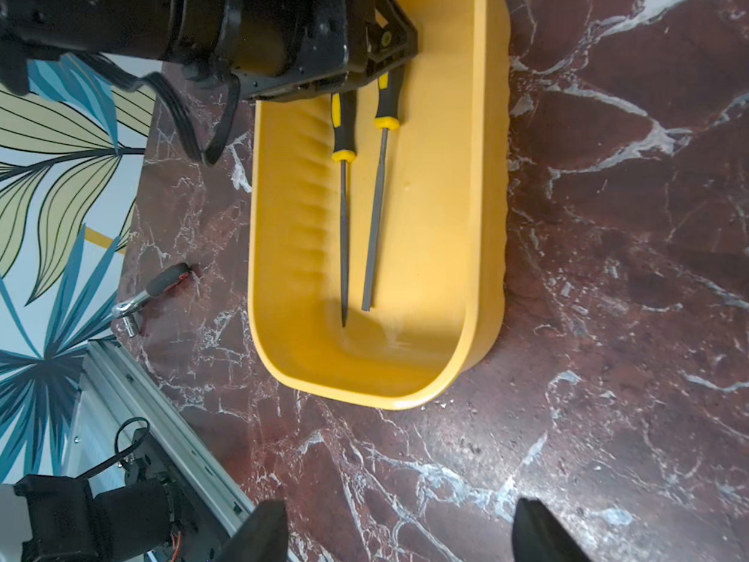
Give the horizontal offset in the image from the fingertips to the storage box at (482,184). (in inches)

right by 1.4 in

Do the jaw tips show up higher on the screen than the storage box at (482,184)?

no

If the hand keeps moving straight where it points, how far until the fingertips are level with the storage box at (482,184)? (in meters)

0.113 m

